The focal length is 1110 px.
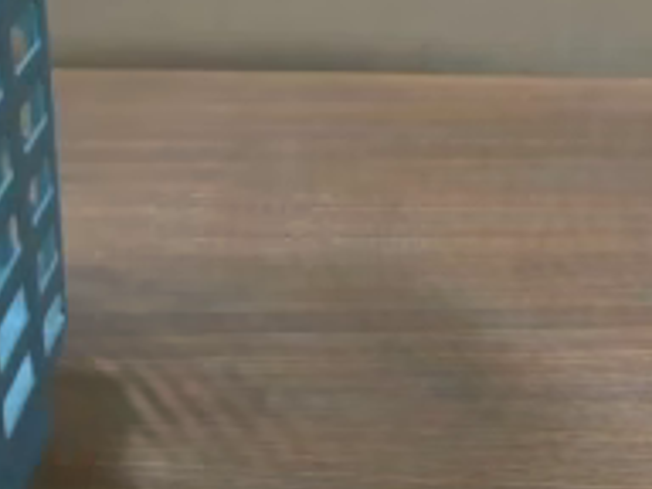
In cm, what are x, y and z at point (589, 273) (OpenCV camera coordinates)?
(10.8, 1.2, 44.4)

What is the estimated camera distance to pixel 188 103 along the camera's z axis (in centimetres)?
60.3

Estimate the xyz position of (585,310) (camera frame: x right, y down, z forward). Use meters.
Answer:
(0.102, 0.026, 0.423)

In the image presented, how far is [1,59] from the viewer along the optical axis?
0.924 feet

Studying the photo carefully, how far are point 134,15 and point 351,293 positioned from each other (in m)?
0.286

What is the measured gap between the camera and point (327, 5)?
0.630 metres

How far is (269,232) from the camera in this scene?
0.487 m

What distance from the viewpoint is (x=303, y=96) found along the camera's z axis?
60.4 centimetres

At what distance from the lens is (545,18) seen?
0.614m

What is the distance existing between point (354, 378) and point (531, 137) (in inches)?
8.09

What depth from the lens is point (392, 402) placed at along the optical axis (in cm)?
38.6

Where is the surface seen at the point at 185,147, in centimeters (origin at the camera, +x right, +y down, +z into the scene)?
(-6.9, -4.9, 55.9)

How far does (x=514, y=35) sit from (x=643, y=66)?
0.252 ft

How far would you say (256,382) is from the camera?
400mm

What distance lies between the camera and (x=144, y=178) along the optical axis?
0.537 m

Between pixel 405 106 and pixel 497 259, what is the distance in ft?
0.514
